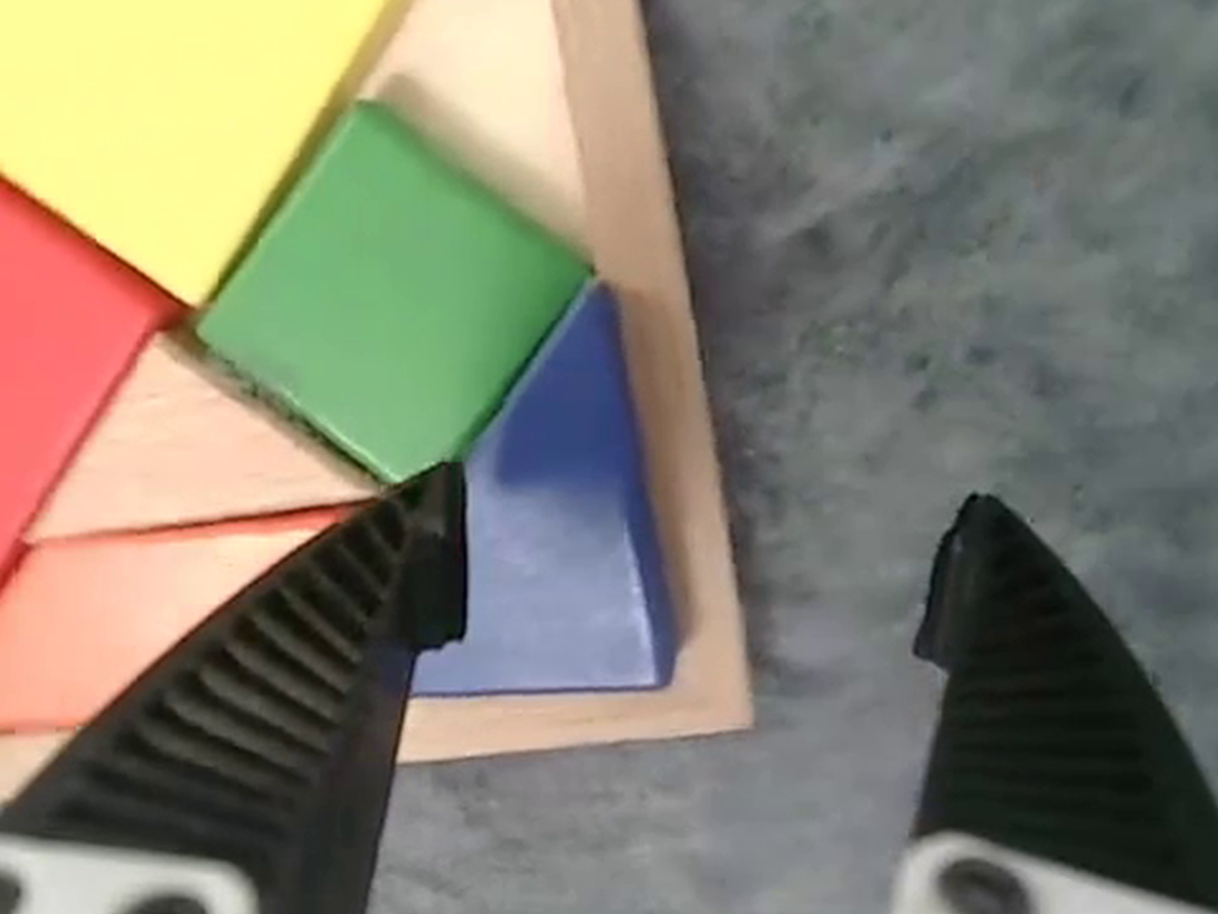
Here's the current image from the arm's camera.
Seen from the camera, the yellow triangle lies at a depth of five inches.
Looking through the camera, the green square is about five inches away.
